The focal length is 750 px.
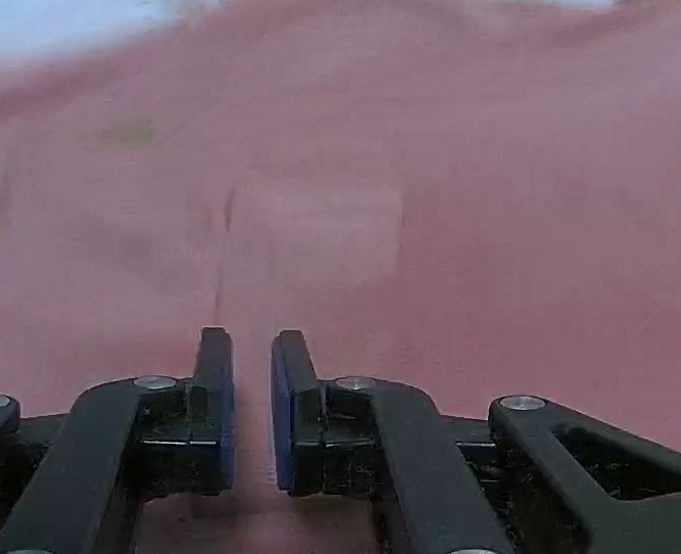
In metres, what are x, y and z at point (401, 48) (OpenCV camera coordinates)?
(0.025, -0.087, 0.283)

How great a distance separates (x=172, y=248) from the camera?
9.40 inches

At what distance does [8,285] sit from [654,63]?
0.24 metres

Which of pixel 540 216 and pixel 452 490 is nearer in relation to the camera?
pixel 452 490

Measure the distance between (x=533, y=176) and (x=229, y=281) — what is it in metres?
0.10

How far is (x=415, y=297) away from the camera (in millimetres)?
216

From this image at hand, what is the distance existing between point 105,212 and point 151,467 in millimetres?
178

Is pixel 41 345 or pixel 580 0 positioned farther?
pixel 580 0

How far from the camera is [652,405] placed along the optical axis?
0.18 metres

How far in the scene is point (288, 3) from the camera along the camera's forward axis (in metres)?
0.31

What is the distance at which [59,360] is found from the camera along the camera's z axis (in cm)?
21.7

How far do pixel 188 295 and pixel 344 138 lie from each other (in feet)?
0.26

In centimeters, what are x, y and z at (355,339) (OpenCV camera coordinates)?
(0.4, 1.8, 21.0)

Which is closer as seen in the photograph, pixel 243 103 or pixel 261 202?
pixel 261 202

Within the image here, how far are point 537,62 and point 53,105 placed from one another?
7.89 inches

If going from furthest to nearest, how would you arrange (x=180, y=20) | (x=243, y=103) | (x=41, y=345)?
(x=180, y=20) > (x=243, y=103) > (x=41, y=345)

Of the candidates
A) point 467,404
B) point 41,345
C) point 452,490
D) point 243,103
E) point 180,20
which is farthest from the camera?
point 180,20

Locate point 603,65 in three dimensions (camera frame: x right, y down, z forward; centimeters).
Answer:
(9.9, -7.4, 26.0)

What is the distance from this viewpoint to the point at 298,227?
23.8 centimetres

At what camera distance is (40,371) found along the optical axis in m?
0.21

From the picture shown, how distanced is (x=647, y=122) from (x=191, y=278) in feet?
0.53

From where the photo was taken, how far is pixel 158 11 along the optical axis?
1.115 ft

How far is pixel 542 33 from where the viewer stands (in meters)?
0.28
